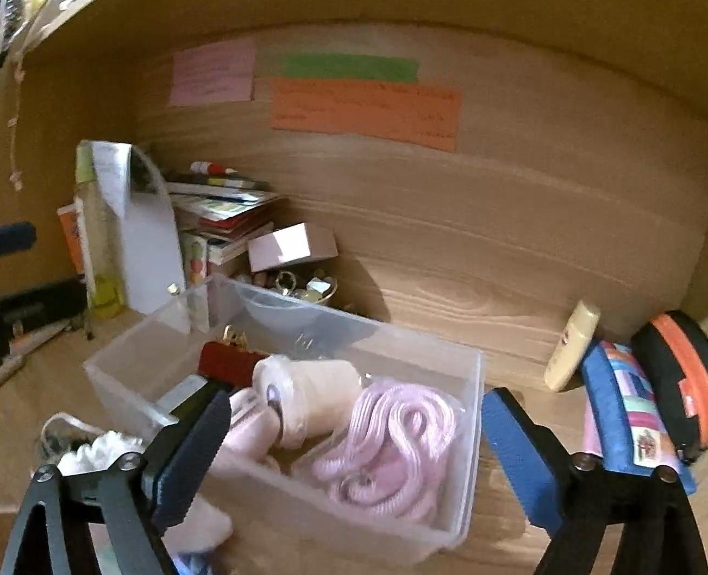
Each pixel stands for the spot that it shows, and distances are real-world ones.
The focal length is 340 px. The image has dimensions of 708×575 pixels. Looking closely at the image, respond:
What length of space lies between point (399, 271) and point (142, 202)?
292 millimetres

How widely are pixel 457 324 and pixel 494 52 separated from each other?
0.985 feet

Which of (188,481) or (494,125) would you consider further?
(494,125)

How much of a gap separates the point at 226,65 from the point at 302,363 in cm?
36.9

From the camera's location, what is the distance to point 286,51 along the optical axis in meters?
0.306

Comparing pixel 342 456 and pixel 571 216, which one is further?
pixel 571 216

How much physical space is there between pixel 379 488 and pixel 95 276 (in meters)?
0.382

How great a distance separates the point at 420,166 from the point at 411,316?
17.0 cm

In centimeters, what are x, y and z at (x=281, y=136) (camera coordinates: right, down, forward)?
(-8.3, -17.4, 35.3)

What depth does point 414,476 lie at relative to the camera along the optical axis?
16.2 centimetres

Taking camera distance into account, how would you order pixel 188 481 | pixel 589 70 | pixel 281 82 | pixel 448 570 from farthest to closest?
pixel 281 82 > pixel 589 70 > pixel 448 570 > pixel 188 481

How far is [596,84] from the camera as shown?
0.713 feet

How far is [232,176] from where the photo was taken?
0.361m

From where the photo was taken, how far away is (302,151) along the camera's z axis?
13.90 inches

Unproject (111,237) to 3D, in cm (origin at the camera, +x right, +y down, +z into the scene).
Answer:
(-29.5, -6.5, 32.8)

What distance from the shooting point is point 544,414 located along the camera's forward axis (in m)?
0.281

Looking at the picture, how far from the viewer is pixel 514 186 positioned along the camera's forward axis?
29.5 centimetres

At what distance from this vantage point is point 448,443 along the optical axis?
7.58 inches

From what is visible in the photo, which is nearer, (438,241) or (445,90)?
(445,90)

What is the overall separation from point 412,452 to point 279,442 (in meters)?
0.088

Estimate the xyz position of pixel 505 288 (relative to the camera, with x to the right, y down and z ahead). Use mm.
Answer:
(165, -1, 339)

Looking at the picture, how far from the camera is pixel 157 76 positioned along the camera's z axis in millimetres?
361

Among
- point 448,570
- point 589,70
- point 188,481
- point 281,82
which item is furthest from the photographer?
point 281,82
